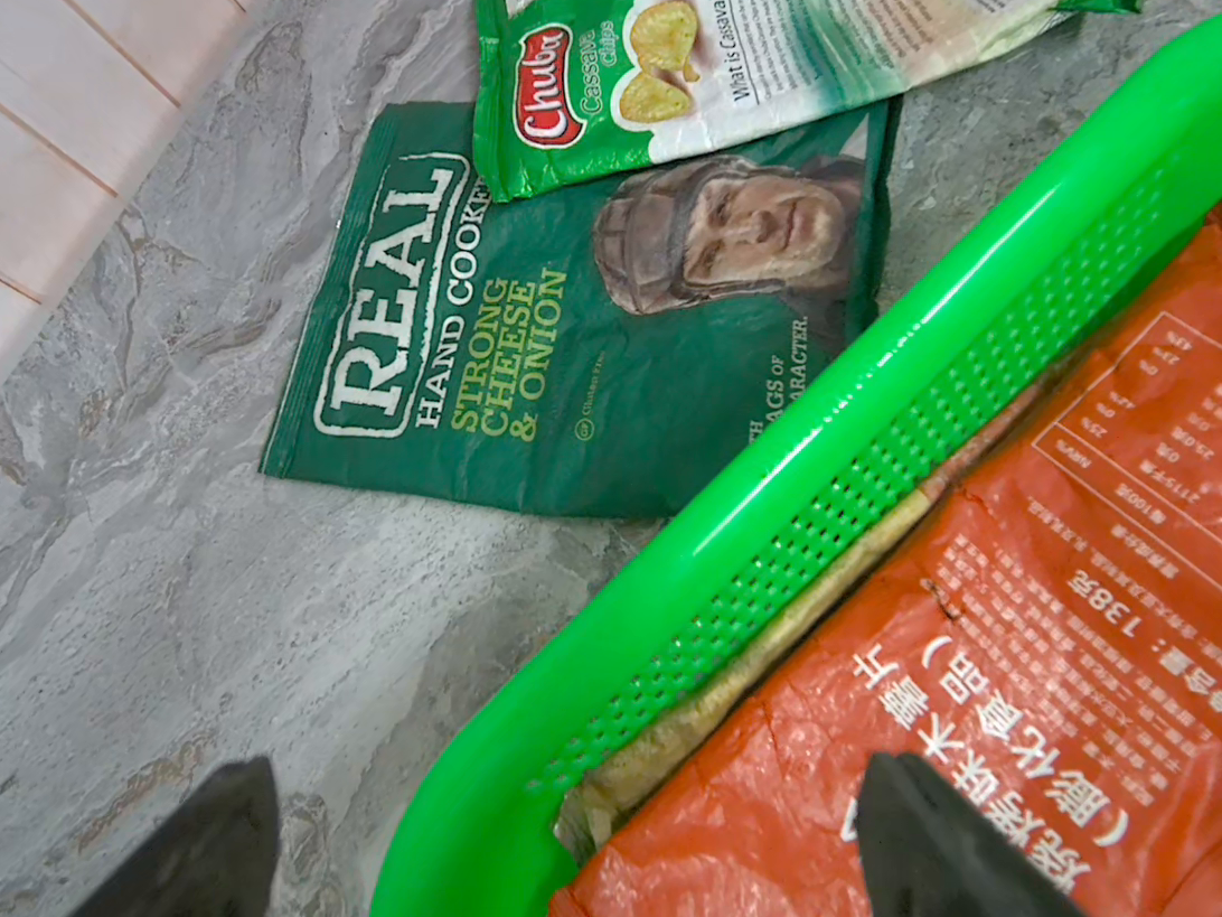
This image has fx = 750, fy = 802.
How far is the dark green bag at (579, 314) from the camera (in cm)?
31.4
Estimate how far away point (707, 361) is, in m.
0.283
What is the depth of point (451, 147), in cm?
37.1
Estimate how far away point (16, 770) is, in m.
0.321
